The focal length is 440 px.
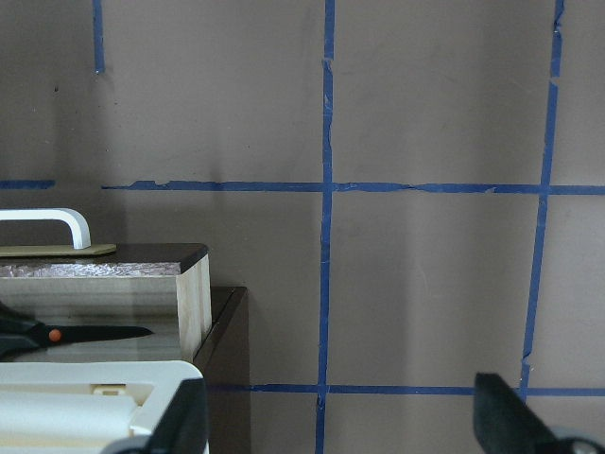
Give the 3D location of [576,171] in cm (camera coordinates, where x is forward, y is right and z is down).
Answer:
(47.4, 29.4, -6.0)

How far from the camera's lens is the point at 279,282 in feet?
1.64

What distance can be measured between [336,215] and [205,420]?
35.5 cm

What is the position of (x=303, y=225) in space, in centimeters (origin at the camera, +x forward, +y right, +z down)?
(48.9, -0.1, -0.2)

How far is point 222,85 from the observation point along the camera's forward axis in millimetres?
467

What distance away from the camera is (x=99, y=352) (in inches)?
15.03

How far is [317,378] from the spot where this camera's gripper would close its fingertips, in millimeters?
376

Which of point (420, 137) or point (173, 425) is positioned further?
point (420, 137)

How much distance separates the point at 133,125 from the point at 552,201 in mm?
463

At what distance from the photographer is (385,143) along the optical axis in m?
0.47

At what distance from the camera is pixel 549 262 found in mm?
490

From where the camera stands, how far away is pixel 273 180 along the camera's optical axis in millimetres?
482

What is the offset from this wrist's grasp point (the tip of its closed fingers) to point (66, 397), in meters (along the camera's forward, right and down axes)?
(0.085, -0.145, 0.038)

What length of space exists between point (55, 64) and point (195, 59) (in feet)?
0.49

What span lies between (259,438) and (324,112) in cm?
39.0

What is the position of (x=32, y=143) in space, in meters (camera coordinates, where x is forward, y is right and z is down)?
(0.481, -0.298, -0.092)

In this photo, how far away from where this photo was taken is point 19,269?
34.5cm

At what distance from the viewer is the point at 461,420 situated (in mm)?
521

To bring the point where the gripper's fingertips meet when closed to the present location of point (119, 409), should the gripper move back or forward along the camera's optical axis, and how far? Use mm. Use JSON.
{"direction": "forward", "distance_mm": 74}

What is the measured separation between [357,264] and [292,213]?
9.3 centimetres

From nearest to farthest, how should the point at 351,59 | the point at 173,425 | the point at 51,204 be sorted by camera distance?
1. the point at 173,425
2. the point at 351,59
3. the point at 51,204

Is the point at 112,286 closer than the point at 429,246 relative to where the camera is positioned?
Yes

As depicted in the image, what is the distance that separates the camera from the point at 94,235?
49.6cm

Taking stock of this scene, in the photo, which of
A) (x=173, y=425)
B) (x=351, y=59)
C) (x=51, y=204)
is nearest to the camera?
(x=173, y=425)

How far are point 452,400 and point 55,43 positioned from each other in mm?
596

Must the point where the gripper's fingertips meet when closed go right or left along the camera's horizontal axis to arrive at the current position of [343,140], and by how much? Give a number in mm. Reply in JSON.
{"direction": "right", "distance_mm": 30}
